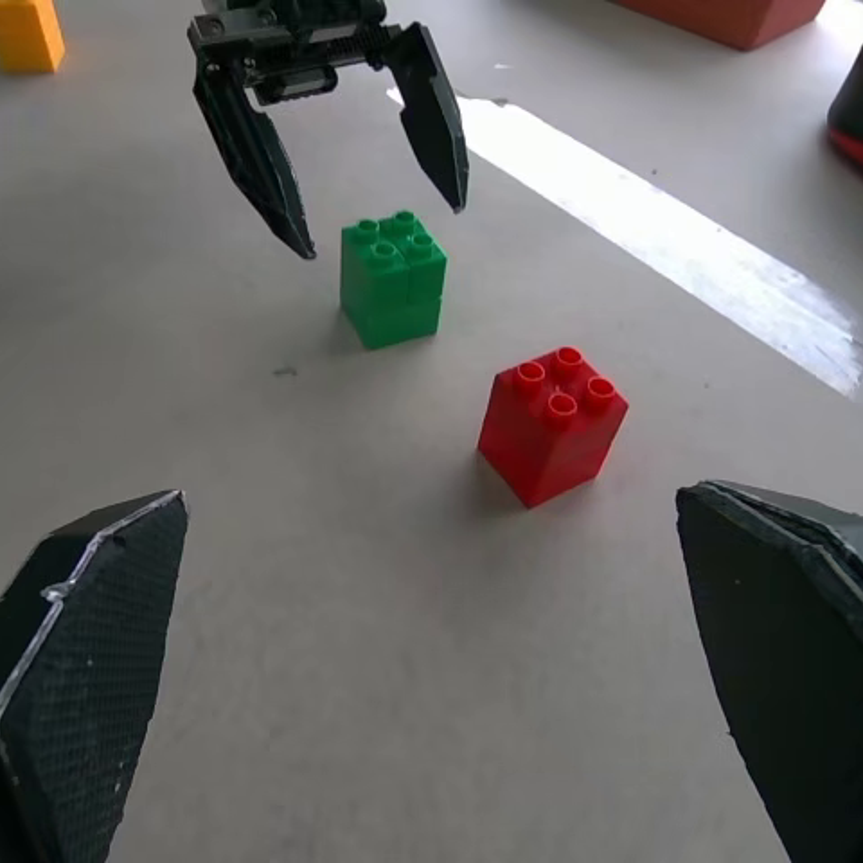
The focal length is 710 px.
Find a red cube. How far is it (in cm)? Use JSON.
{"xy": [554, 414], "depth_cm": 19.9}
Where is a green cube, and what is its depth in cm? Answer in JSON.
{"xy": [394, 265], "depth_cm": 25.1}
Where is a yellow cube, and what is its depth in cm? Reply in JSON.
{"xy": [15, 45], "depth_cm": 39.8}
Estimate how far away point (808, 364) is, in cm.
26.6
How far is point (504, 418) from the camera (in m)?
0.219
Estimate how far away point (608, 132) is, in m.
0.381
